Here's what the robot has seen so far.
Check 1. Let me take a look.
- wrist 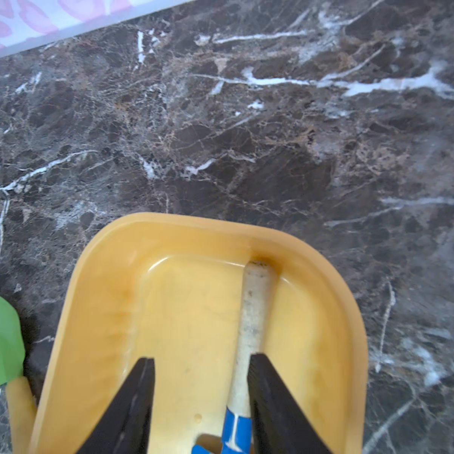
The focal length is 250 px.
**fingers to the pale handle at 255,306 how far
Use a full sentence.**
The straight-line distance between the gripper tips and the pale handle at 255,306 is 7.7cm.

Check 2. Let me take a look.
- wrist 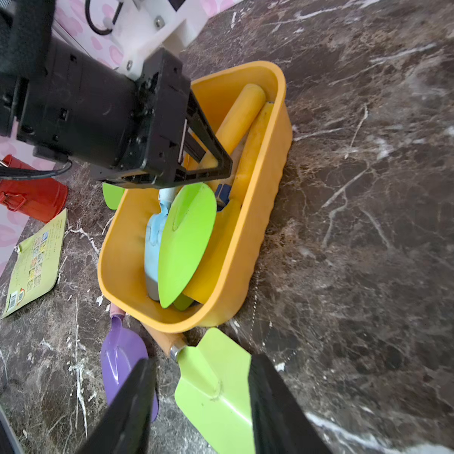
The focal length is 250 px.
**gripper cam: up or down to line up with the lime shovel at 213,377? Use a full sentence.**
Judging by the wrist camera, the tool tip reaches alignment with the lime shovel at 213,377 by moving down.

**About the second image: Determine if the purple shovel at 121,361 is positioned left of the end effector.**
yes

